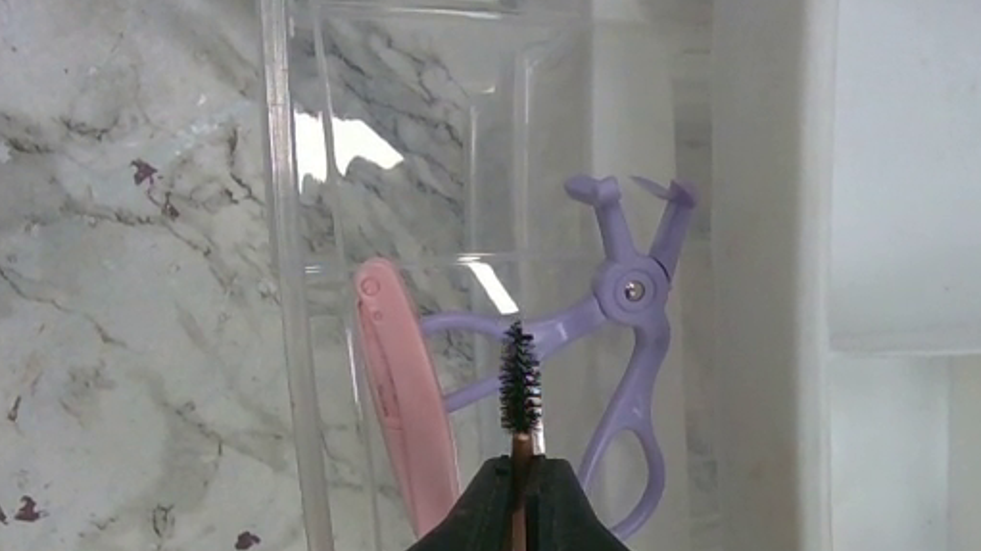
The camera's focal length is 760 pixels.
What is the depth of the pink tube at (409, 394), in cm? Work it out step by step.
Physical span ~ 1.6 cm
Edges: (375, 404), (438, 386)
Span in the image = sqrt((438 - 375)**2 + (404 - 386)**2) = 66 px
Distance from the camera = focal length * physical span / span in the image = 760 * 1.6 / 66 = 18.4 cm
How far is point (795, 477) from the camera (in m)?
0.134
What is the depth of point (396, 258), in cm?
32.6
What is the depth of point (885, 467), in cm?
16.2
